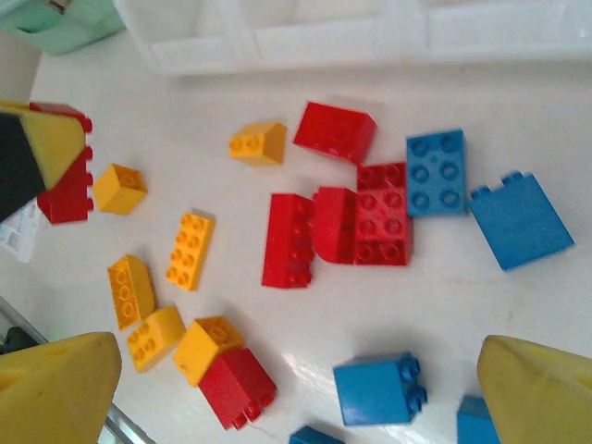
Q: With x set to the small blue brick located at (x=523, y=228)'s center column, would img[:, x:] contain the blue cube located at (x=379, y=390)'s center?
A: No
Q: Supposing the image were spun a quarter turn twice, would the blue cube located at (x=379, y=390) lie to the right or left of the small blue brick located at (x=523, y=228)?
A: Right
